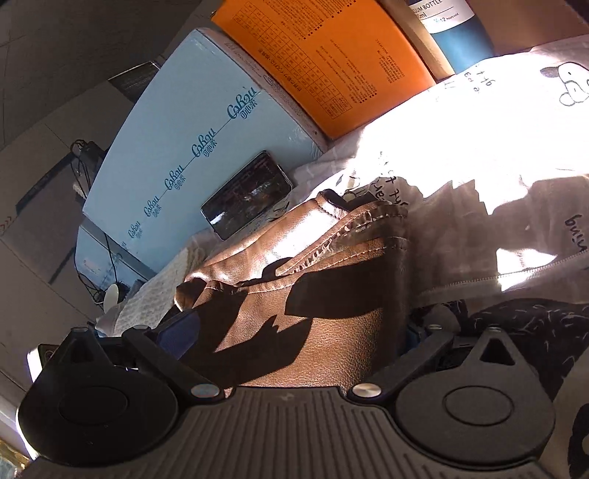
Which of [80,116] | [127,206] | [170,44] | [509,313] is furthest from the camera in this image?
[170,44]

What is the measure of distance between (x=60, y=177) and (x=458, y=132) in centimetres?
284.2

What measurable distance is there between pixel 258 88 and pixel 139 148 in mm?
217

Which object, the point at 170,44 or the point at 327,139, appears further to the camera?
the point at 170,44

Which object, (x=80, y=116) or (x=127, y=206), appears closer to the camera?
(x=127, y=206)

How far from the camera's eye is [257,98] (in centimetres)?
32.8

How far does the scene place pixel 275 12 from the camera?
265mm

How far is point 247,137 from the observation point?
36.4 centimetres

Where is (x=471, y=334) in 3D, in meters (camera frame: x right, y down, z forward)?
(0.082, 0.039, 0.095)

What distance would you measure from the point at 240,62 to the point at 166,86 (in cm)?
11.2

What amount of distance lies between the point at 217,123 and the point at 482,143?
1.079 feet

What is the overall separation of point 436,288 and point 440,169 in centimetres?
9.3

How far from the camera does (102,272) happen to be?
0.732 metres

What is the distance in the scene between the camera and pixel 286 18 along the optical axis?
0.270 meters

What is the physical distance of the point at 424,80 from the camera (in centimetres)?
27.2

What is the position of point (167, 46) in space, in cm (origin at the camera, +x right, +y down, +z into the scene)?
(-178.9, -304.7, 312.1)

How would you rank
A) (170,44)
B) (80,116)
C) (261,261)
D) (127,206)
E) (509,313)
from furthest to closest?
(170,44)
(80,116)
(127,206)
(261,261)
(509,313)

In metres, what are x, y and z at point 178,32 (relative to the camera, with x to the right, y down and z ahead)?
(-1.554, -3.136, 2.920)

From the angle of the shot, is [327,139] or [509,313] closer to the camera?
[509,313]

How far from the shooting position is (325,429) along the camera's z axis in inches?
1.76

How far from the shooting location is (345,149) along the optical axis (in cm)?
30.0

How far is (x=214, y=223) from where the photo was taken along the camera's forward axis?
441 mm

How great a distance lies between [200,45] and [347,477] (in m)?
0.409
